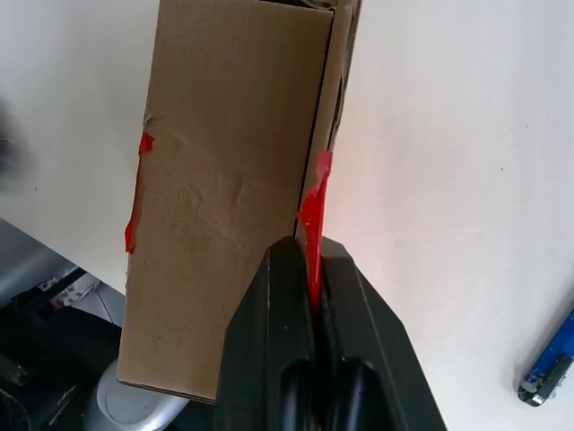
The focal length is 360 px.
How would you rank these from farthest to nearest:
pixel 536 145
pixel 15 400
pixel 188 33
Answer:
pixel 15 400
pixel 536 145
pixel 188 33

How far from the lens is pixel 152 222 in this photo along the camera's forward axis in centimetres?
11.0

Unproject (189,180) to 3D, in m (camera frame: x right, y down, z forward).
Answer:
(-0.027, -0.010, 0.108)

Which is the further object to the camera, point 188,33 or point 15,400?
point 15,400

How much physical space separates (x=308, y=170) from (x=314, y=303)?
4.9 centimetres

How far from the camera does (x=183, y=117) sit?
0.106 metres

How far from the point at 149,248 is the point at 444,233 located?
175 millimetres

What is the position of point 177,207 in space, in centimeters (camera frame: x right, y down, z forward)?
(-3.1, -0.1, 10.9)

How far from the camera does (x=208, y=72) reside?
0.342 feet

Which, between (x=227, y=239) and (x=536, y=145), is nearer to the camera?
(x=227, y=239)

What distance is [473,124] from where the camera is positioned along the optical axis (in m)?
0.205

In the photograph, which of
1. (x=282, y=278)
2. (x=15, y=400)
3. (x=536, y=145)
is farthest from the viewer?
(x=15, y=400)

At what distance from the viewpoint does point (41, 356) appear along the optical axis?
0.351 metres

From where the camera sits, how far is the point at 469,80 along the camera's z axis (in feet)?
0.665

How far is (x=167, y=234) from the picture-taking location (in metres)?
0.110

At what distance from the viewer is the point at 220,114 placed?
10.5 cm

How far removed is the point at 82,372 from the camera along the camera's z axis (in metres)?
0.368

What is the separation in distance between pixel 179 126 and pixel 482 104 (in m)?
0.181

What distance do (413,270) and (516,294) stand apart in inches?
2.42

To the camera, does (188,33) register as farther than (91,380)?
No

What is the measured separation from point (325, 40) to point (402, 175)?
0.131 meters

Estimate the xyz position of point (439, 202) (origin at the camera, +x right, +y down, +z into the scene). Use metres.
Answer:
(0.098, -0.006, 0.212)
